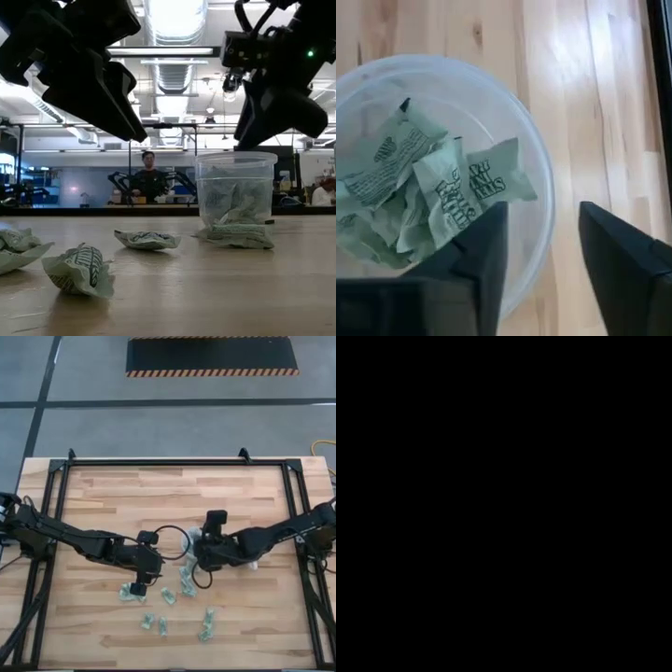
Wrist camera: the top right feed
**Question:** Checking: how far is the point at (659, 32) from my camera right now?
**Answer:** ~39.3 centimetres

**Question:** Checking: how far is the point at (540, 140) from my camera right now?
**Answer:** ~14.3 centimetres

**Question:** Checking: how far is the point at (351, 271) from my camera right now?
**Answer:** ~16.7 centimetres

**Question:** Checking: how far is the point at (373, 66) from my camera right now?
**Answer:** ~10.5 centimetres

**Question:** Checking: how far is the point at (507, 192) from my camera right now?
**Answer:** ~14.1 centimetres

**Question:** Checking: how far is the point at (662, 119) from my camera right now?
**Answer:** ~38.8 centimetres

